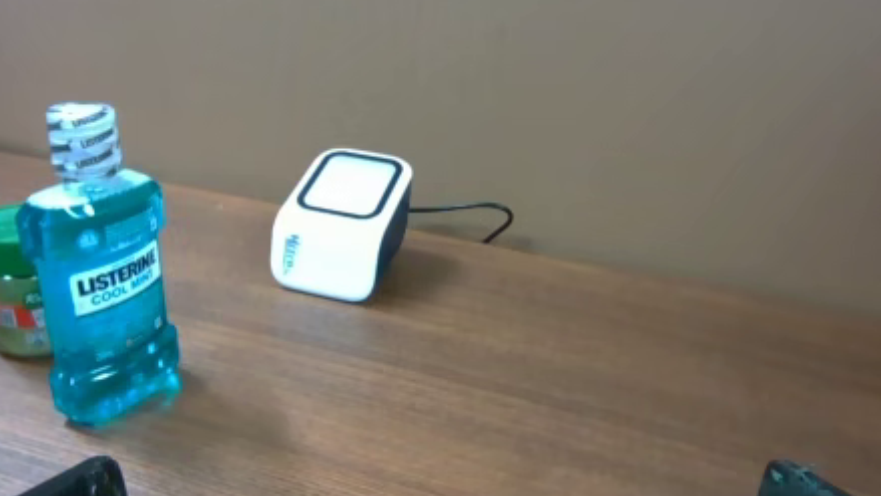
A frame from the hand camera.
The distance from the fingertips to the green-lidded jar is 39.4 cm.
The separation between the fingertips and the mouthwash bottle measures 29.3 cm.
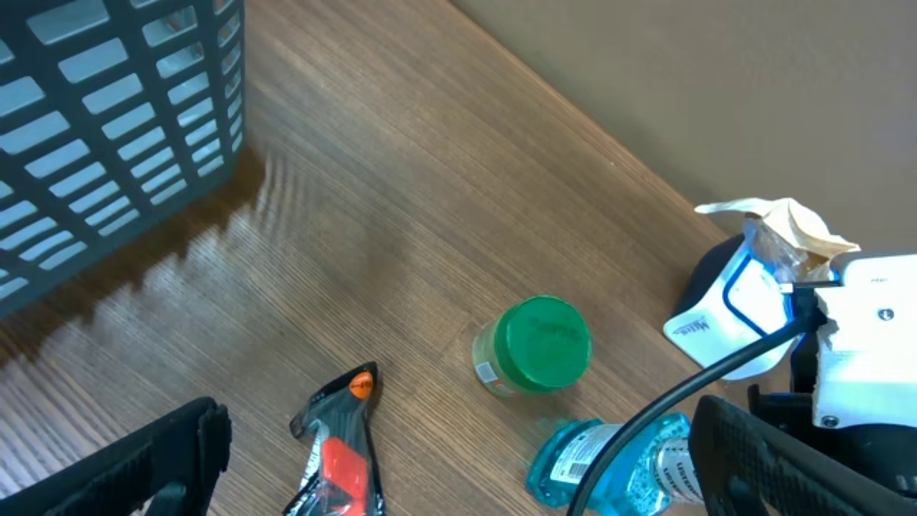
The distance from the fingertips to the bottle near <648, 480> is 21.3 cm.
The separation between the fingertips and the green-lidded jar measures 23.3 cm.
